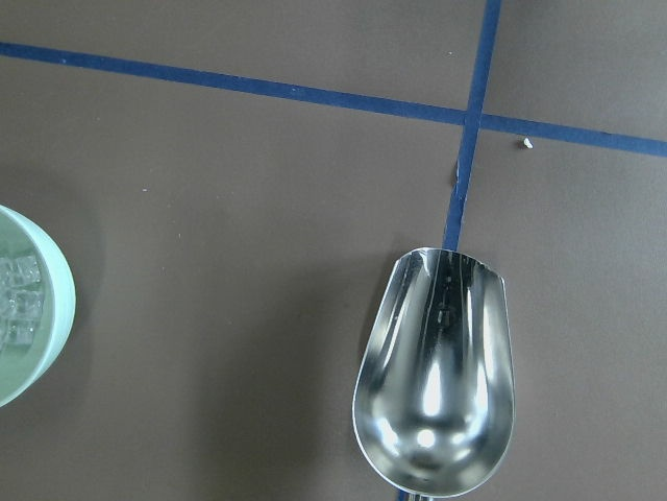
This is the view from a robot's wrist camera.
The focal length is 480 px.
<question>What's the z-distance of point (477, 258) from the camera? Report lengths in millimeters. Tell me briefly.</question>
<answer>324mm or so.</answer>
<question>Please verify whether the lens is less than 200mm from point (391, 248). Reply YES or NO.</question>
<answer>NO.</answer>
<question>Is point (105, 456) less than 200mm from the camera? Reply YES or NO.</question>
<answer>NO.</answer>
